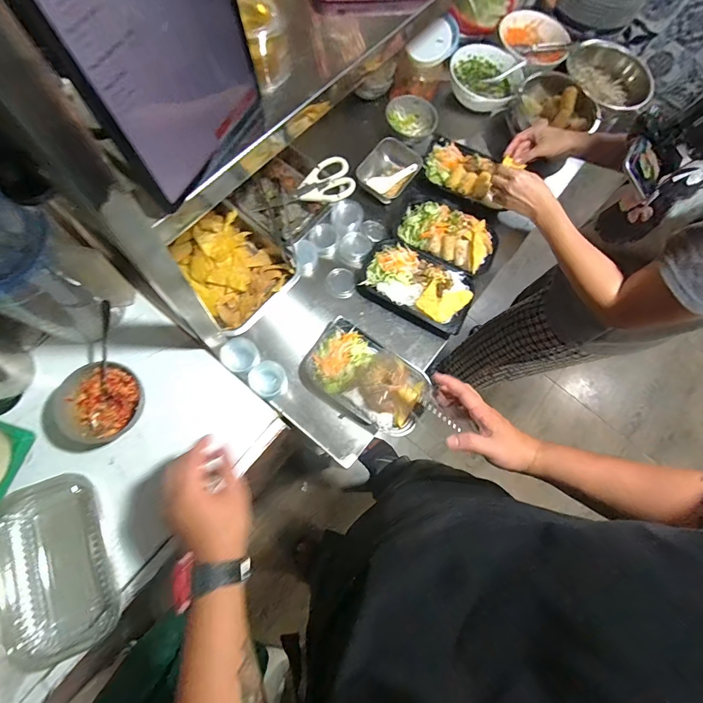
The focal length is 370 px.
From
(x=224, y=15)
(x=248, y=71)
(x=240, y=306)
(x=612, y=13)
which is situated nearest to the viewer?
(x=224, y=15)

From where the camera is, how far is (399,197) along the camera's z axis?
2.645ft

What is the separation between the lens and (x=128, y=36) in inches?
9.32

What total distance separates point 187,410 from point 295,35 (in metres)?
0.663

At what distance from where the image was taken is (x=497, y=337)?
103.3cm

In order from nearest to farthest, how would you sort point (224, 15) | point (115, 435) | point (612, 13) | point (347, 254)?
point (224, 15), point (115, 435), point (347, 254), point (612, 13)

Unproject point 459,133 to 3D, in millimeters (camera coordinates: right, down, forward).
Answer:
(276, -556, 940)

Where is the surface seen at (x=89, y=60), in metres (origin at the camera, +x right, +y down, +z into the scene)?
(-0.158, -0.177, 0.223)

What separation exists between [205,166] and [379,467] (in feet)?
4.223

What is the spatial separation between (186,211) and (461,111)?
0.711m

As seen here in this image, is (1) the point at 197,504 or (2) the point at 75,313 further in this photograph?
(2) the point at 75,313

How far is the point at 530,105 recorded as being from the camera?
88.5 cm

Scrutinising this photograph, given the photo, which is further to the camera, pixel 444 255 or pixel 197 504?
pixel 444 255

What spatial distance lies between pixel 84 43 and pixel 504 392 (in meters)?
1.664

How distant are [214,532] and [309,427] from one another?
27.5 centimetres

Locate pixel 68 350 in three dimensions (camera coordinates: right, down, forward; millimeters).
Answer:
(-451, -2, 585)

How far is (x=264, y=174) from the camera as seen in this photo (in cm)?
78.6

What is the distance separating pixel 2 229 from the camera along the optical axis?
1.333 ft

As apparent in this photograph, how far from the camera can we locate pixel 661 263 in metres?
0.515

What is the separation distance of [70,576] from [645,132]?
1042mm

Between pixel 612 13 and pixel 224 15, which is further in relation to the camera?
pixel 612 13

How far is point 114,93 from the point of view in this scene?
0.242 meters

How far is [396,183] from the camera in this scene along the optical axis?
0.820m
